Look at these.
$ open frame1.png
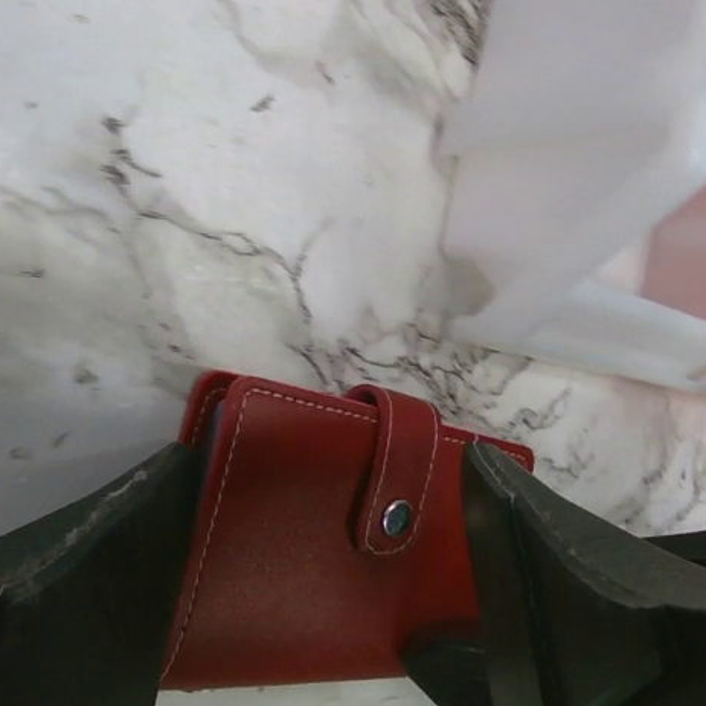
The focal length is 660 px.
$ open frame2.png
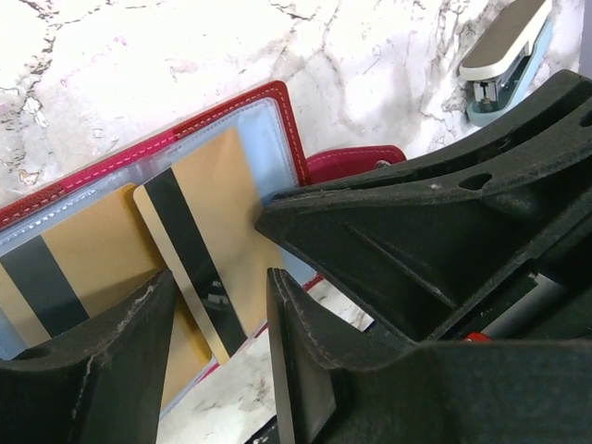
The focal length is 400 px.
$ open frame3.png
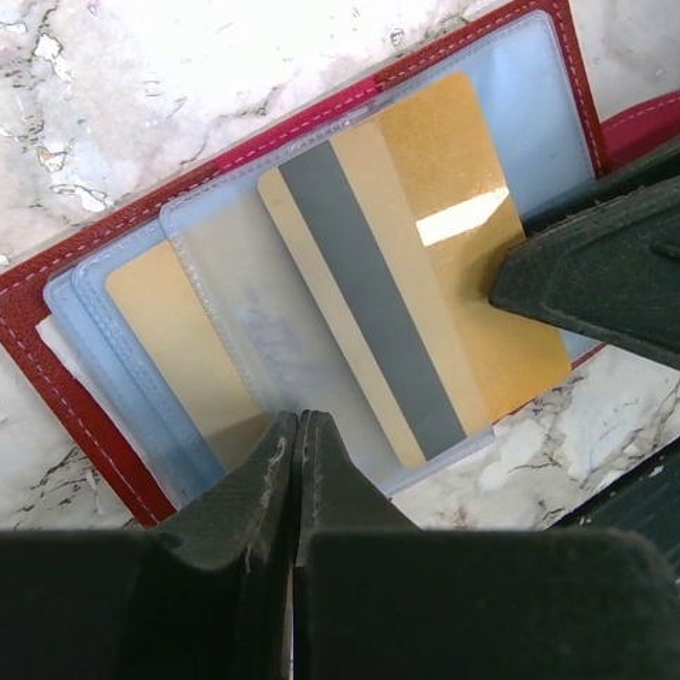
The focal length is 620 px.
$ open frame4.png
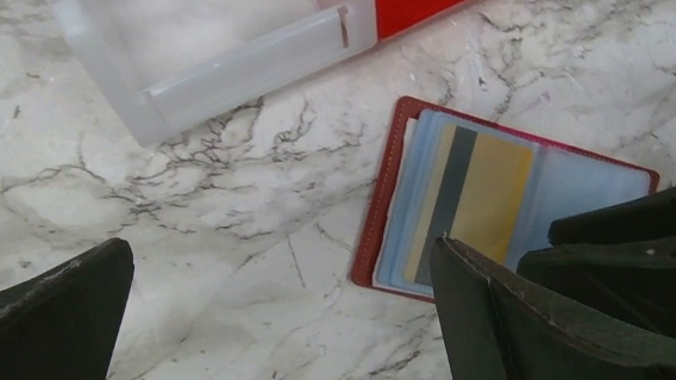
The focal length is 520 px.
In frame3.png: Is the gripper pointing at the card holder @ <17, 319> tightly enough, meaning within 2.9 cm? No.
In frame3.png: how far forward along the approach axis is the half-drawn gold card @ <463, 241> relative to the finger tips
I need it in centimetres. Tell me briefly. Around 3.3 cm forward.
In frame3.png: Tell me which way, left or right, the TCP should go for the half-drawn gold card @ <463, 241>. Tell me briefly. Looks like right.
